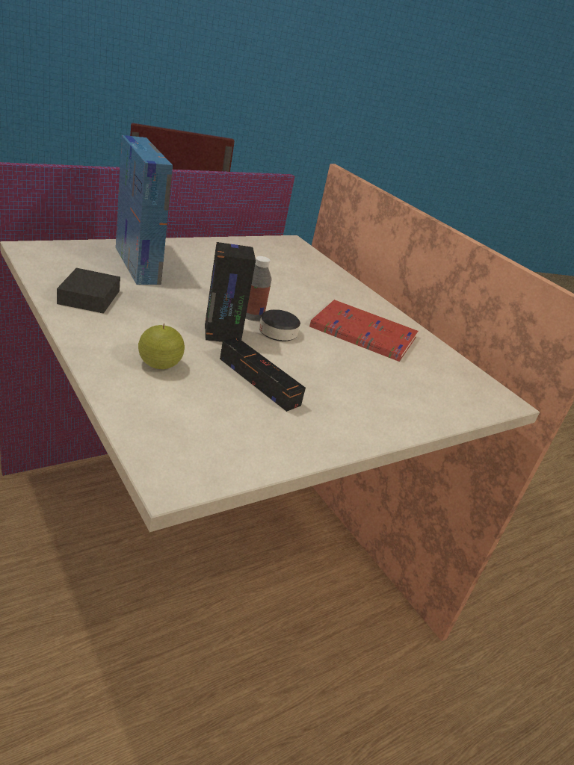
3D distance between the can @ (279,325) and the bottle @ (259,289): 0.3 feet
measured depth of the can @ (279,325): 4.3 feet
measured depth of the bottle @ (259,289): 4.4 feet
